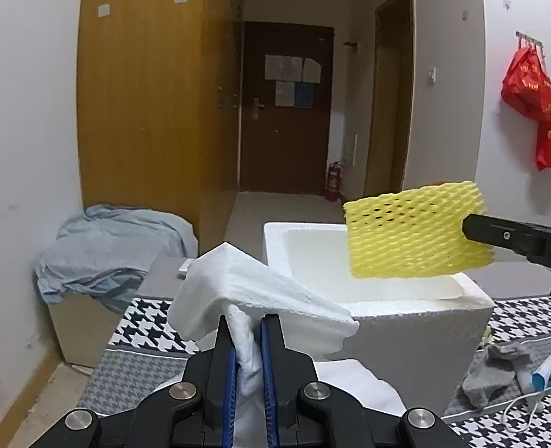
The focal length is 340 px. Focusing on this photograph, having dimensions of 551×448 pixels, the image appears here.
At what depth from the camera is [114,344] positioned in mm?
378

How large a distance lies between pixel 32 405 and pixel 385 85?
3.23m

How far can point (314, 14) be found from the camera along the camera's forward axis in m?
3.44

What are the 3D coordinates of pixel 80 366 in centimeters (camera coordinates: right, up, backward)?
(-82.8, -61.2, -118.3)

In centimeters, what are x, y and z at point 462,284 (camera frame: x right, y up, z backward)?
(15.8, -4.8, -25.0)

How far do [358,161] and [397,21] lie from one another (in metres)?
1.46

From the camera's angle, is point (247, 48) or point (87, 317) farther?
point (247, 48)

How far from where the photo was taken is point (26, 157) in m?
0.98

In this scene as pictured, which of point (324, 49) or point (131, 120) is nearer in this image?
point (131, 120)

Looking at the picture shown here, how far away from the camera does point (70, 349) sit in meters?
1.15

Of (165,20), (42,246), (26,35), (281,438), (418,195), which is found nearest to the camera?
(281,438)

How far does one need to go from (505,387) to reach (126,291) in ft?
3.59

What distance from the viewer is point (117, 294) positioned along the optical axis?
1.05 metres

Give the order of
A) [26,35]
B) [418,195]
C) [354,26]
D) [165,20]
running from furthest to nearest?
[354,26] > [165,20] > [26,35] > [418,195]

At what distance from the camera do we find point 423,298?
0.30 m

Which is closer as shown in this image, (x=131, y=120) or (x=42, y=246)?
(x=42, y=246)

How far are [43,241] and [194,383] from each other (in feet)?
4.57

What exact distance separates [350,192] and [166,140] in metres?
2.51

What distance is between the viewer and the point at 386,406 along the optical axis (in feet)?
0.35

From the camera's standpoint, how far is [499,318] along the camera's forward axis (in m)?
0.47

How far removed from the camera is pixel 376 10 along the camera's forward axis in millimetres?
2466

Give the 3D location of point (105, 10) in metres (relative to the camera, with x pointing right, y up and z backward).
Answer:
(-0.744, 0.983, -1.168)

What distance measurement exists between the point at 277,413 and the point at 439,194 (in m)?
0.22
